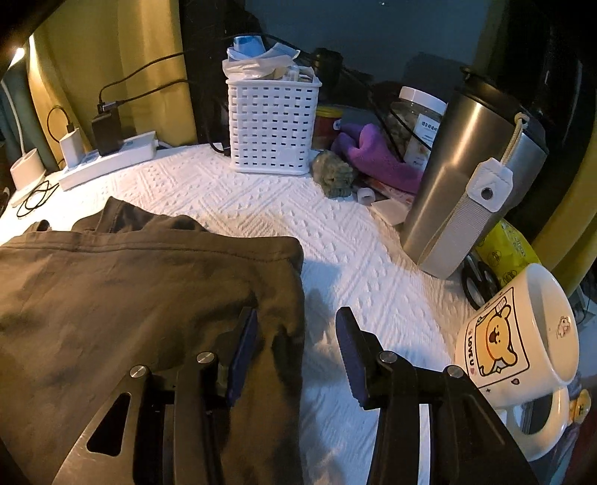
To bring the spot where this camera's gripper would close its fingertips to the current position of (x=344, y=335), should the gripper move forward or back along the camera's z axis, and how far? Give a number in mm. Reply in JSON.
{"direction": "back", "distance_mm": 31}

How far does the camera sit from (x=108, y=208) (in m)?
0.171

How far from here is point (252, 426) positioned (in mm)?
95

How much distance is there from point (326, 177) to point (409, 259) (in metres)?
0.117

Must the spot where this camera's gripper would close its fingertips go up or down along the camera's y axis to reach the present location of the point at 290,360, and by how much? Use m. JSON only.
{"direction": "down", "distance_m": 0.025}

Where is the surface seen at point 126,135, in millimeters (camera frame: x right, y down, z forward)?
(-292, -207, 274)

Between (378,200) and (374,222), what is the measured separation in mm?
32

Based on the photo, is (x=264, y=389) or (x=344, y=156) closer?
(x=264, y=389)

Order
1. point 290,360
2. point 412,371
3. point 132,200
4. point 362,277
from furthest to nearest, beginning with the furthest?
point 132,200 → point 362,277 → point 290,360 → point 412,371

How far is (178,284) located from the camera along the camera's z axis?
14.0 centimetres

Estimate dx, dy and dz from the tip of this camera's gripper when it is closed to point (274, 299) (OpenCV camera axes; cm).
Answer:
(-1.6, -0.9, 1.8)

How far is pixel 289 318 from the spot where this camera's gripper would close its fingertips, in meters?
0.012

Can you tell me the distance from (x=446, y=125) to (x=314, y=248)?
5.74 inches

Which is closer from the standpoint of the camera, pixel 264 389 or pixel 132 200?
pixel 264 389

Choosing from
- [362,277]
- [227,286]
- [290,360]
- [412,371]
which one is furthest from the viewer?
[362,277]

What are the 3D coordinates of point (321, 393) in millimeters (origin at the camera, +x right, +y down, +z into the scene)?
(15, 82, 121)

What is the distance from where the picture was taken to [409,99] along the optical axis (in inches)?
8.23

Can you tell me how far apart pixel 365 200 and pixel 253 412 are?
21.9 centimetres

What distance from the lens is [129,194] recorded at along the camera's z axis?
22.1cm

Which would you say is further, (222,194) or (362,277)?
(222,194)

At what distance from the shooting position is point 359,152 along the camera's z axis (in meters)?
0.222

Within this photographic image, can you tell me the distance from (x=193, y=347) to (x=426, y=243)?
18.0 cm

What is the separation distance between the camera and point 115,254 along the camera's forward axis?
0.487 ft

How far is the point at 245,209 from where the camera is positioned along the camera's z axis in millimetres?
217

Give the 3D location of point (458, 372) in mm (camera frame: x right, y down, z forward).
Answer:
(61, 44, 63)

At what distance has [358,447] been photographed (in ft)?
0.322

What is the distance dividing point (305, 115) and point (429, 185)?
5.59 inches
